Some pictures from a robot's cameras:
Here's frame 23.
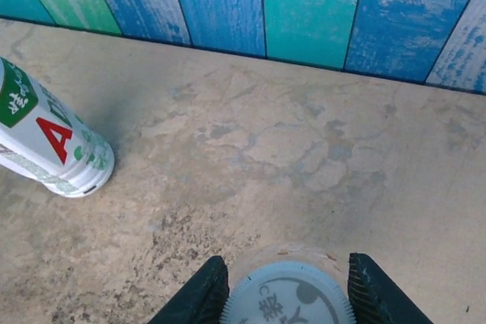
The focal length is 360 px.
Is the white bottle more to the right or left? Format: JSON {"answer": "left"}
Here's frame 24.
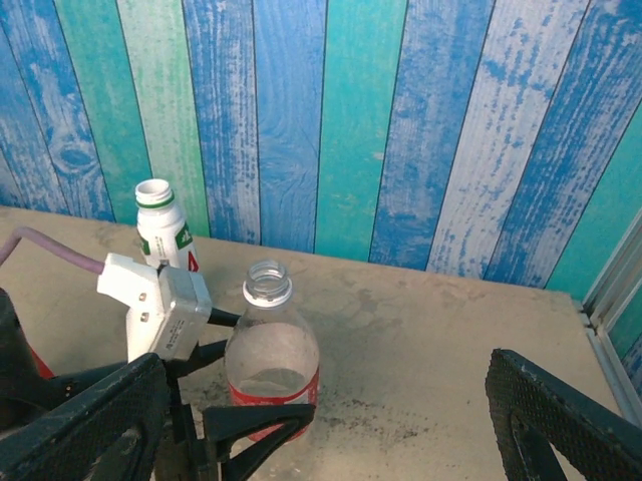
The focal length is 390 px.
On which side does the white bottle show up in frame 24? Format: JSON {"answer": "left"}
